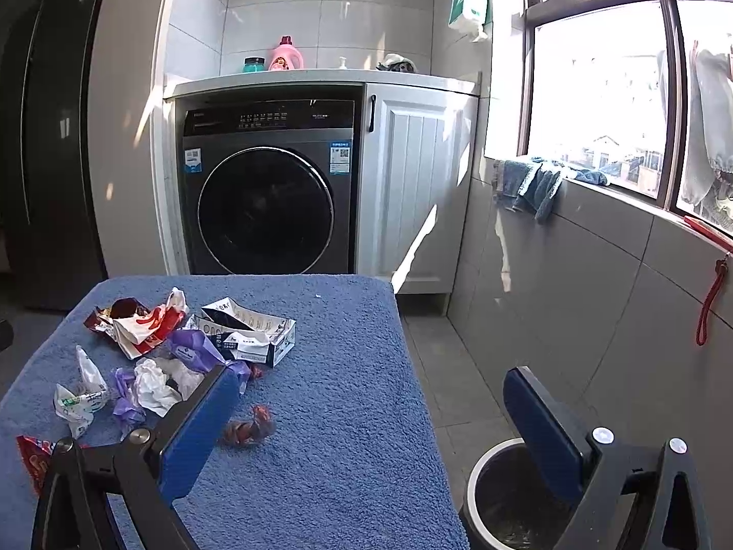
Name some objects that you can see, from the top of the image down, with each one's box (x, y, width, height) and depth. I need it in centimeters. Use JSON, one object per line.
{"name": "pink detergent bottle", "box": [269, 36, 35, 35], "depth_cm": 119.2}
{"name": "teal jar", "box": [243, 57, 22, 16], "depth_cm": 118.0}
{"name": "washing machine", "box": [179, 100, 177, 174], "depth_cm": 94.9}
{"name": "blue cloth", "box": [498, 156, 111, 67], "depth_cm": 68.9}
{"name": "crumpled clear plastic wrapper", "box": [84, 287, 104, 73], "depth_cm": 32.6}
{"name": "purple plastic wrapper", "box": [169, 329, 58, 46], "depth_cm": 26.0}
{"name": "crumpled white tissue", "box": [134, 358, 48, 59], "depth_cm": 24.6}
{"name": "crumpled white tissue", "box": [154, 358, 50, 43], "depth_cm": 27.5}
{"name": "purple plastic wrapper", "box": [227, 361, 24, 34], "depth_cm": 29.0}
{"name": "purple plastic wrapper", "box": [112, 367, 34, 70], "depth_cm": 21.7}
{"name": "crumpled clear plastic wrapper", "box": [221, 404, 55, 43], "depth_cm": 23.7}

